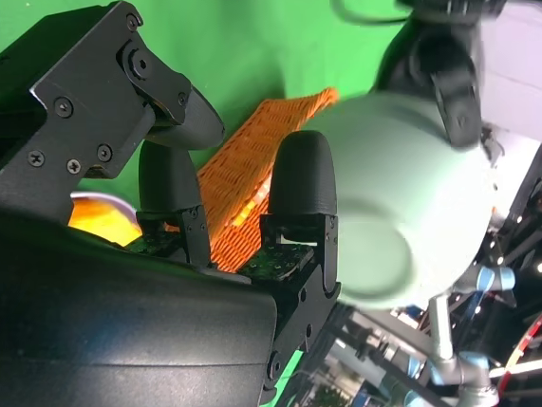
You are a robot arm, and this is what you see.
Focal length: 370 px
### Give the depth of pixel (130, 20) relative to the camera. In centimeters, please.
That's 7.4 centimeters.

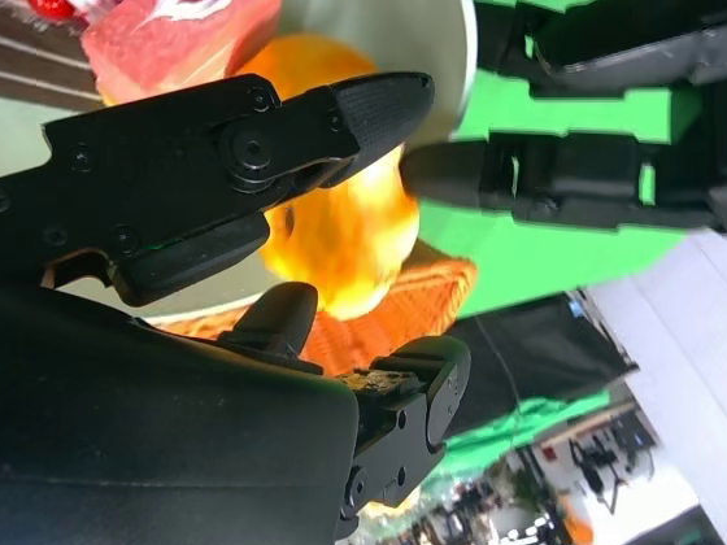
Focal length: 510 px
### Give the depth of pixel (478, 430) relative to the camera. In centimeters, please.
That's 95.6 centimeters.

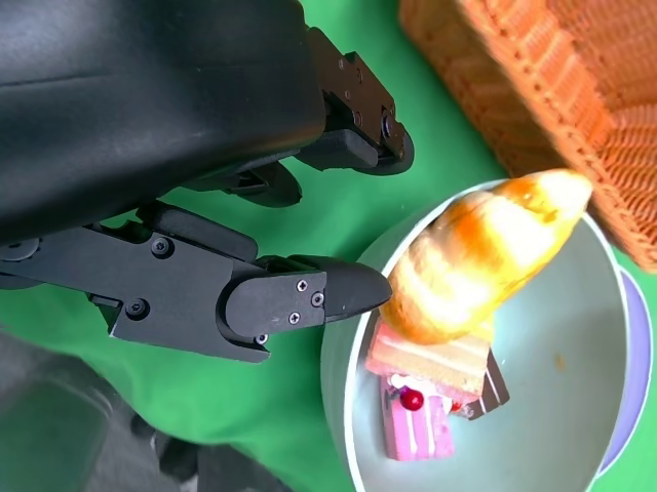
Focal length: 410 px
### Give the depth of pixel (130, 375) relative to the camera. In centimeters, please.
That's 21.9 centimeters.

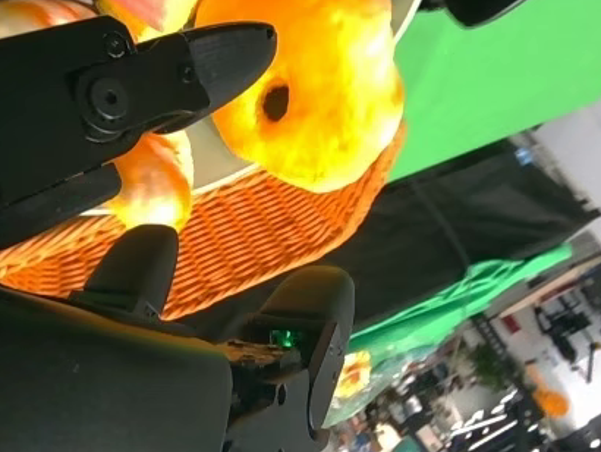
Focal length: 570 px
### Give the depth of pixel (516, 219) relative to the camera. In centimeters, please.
That's 110.4 centimeters.

